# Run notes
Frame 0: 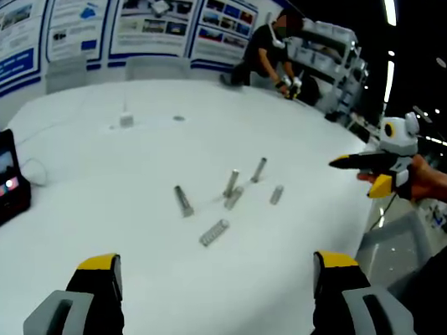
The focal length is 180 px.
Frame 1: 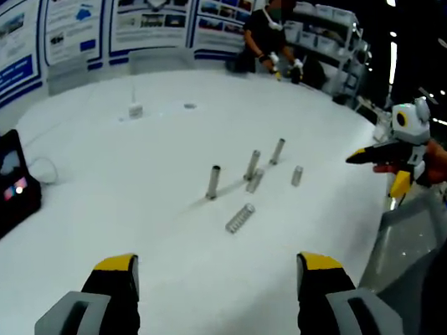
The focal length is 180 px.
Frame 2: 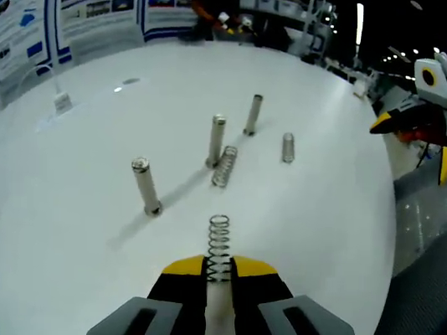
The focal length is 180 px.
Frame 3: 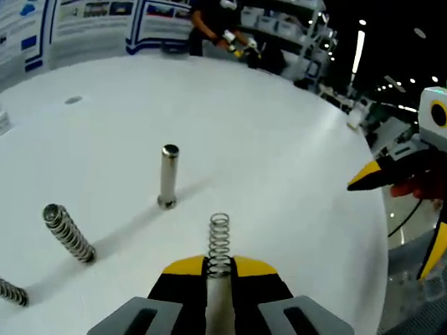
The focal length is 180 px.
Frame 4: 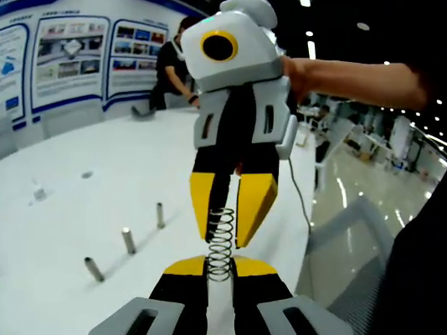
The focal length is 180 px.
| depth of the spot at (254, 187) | 104mm |
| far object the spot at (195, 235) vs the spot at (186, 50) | the spot at (195, 235) |
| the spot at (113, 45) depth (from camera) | 1476mm |
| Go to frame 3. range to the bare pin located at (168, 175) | 121mm |
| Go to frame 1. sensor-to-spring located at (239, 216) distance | 243mm |
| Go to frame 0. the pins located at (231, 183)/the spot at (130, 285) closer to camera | the spot at (130, 285) |
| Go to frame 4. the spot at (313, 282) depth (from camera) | 259mm |
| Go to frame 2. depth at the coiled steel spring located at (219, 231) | 141mm |
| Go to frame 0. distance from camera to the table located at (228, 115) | 664mm |
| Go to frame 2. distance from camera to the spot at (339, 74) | 3860mm |
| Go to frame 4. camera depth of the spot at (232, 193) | 478mm |
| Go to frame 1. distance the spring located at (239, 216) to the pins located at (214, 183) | 59mm |
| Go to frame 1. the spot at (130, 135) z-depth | 354mm |
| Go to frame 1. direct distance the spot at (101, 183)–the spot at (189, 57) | 1031mm |
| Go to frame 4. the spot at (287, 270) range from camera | 276mm |
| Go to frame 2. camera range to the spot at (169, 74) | 387mm |
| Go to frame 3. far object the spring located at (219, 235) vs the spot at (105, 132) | the spot at (105, 132) |
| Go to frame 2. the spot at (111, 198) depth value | 143mm |
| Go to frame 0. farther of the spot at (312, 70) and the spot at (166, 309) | the spot at (312, 70) |
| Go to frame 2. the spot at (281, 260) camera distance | 129mm |
